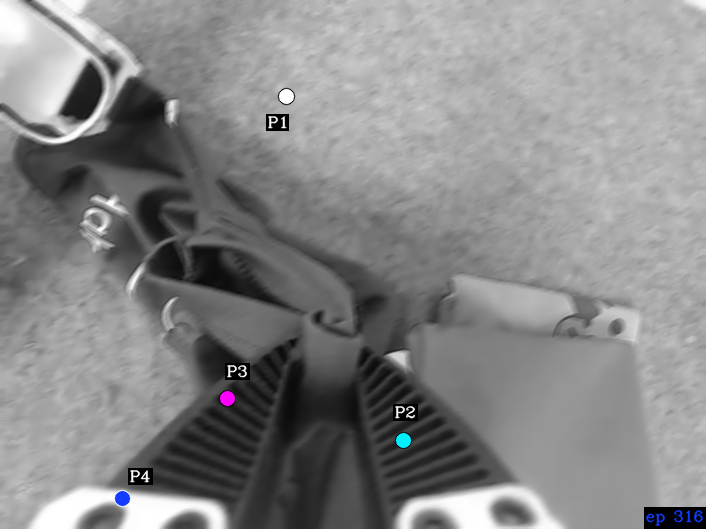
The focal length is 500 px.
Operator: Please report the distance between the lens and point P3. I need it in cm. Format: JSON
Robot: {"estimate_cm": 10.0}
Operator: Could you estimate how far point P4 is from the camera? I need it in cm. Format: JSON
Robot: {"estimate_cm": 7.2}
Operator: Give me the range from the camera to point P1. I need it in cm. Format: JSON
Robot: {"estimate_cm": 32.7}
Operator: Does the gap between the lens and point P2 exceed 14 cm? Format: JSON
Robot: {"estimate": false}
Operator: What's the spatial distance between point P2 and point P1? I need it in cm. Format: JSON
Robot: {"estimate_cm": 28.0}
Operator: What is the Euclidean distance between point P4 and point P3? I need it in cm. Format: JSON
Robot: {"estimate_cm": 3.0}
